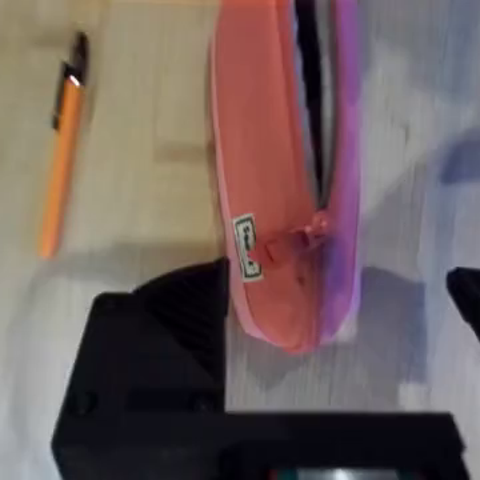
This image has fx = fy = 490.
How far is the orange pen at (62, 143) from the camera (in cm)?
31.4
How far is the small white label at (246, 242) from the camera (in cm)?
26.0
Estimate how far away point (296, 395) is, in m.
0.309
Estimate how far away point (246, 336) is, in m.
0.311
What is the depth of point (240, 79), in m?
0.257
